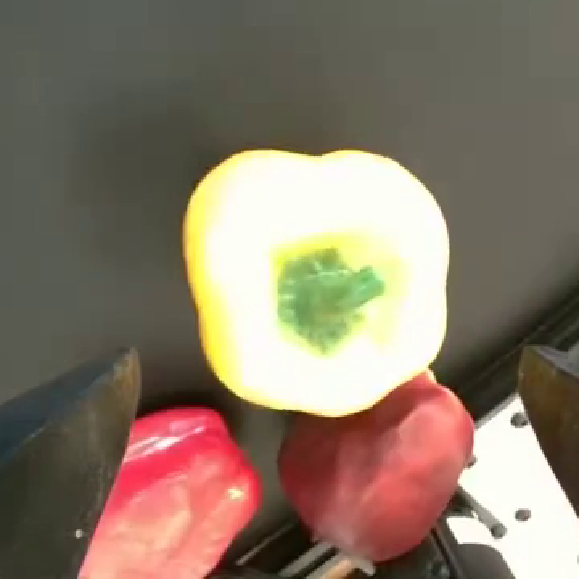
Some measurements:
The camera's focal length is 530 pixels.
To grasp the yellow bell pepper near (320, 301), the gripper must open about 6.8 centimetres.
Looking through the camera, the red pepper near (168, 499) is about 18.5 centimetres away.
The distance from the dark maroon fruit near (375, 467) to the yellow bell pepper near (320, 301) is 8.4 centimetres.
